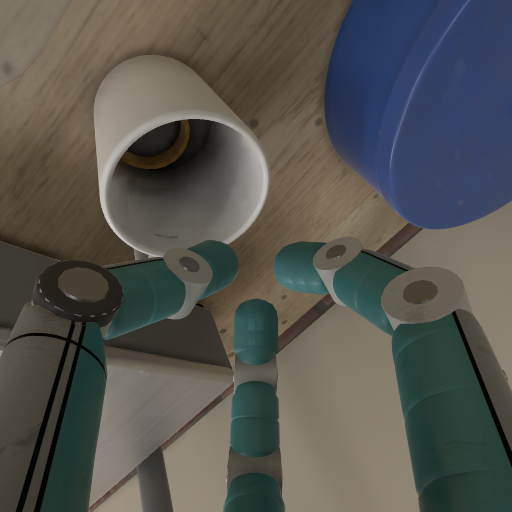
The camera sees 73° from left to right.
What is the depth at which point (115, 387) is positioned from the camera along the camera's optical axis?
22.6 cm

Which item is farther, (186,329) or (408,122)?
(186,329)

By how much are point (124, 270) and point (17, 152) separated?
17.7 cm

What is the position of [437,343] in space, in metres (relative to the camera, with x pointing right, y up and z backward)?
(0.034, -0.016, -0.065)

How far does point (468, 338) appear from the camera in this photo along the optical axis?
0.064m

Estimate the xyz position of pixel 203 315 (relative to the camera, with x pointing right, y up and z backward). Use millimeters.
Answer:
(-51, -58, -337)

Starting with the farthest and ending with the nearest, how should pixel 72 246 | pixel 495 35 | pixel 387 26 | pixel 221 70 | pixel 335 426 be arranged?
pixel 335 426, pixel 72 246, pixel 221 70, pixel 387 26, pixel 495 35

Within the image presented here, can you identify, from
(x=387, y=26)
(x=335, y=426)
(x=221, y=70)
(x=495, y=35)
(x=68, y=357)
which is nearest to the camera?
(x=68, y=357)

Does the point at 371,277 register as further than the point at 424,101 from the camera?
No

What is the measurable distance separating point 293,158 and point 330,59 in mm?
76

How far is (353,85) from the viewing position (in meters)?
0.224

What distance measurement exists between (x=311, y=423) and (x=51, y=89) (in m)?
0.431

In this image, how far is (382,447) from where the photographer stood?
14.79 inches

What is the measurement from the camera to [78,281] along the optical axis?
7.6 cm

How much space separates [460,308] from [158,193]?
190mm

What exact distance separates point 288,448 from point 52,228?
381 mm

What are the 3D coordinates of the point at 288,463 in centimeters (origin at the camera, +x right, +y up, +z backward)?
(4.1, -26.3, -43.7)

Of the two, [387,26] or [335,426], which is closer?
[387,26]

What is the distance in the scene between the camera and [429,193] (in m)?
0.242

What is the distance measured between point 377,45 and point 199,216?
0.475 feet

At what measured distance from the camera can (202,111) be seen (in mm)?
139

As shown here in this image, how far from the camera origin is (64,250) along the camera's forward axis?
0.265 m

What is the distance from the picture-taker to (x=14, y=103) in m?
0.193
